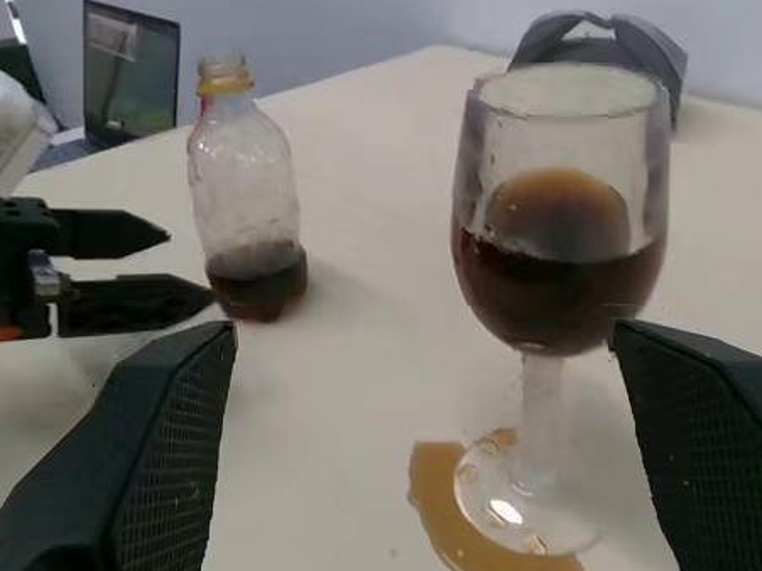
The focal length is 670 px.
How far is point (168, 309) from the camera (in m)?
0.320
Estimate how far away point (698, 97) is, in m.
0.636
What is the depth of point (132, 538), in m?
0.061
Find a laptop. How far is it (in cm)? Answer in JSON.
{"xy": [130, 46], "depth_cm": 91.6}
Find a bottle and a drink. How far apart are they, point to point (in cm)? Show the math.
Bottle: at (247, 212), depth: about 35.4 cm
Drink: at (551, 274), depth: about 18.5 cm
Offset in the image plane: about 11.6 cm
Depth offset = 35.4 - 18.5 = 16.9 cm
Straight-line distance = sqrt(offset in the image plane^2 + depth offset^2) = sqrt(11.6^2 + 16.9^2) = 20.5 cm
